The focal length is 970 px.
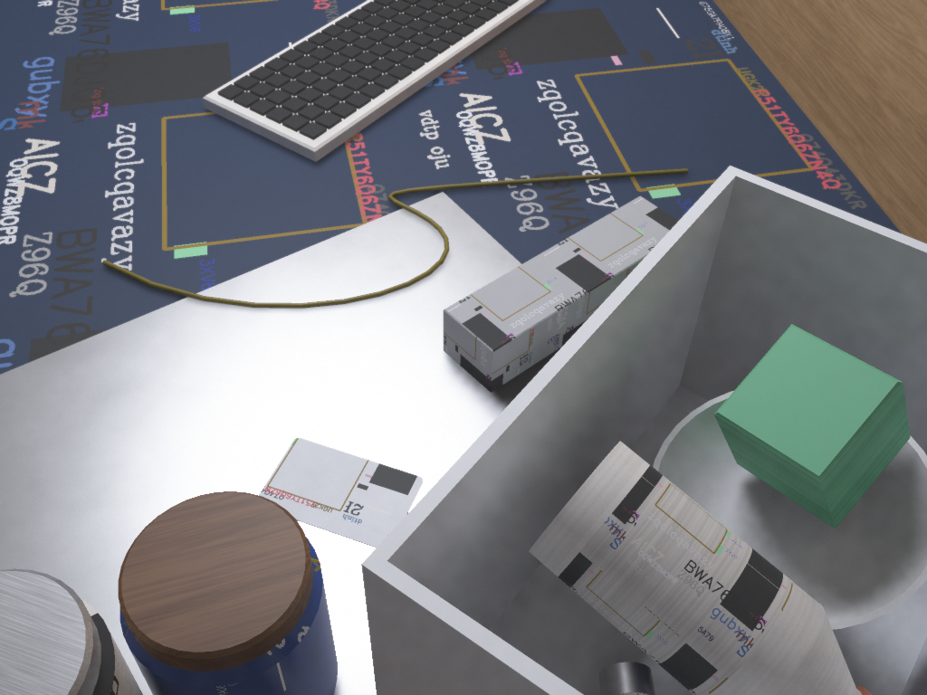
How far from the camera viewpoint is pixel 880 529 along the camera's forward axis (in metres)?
0.437

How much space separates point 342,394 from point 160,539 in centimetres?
21.7

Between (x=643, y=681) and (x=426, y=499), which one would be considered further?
(x=643, y=681)

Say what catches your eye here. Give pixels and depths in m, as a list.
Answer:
- keyboard (358, 69): 0.865 m

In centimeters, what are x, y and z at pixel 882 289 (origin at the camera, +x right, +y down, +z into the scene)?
(21.4, -3.0, 49.5)

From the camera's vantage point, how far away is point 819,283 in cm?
51.6

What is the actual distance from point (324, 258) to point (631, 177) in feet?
0.856

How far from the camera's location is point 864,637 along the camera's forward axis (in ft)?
1.673

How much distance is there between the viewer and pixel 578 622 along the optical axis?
0.513m

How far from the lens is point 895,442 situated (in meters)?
0.427

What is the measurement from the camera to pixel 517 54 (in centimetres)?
91.9

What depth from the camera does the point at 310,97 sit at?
2.731 ft

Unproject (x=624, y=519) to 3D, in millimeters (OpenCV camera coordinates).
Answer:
(60, 64, 361)

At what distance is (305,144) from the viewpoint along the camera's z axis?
0.791 meters

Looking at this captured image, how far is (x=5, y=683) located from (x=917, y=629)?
0.438 metres

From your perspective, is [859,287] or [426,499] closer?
[426,499]

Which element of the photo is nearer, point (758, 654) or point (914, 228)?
point (758, 654)

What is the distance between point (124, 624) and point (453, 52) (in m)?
0.634
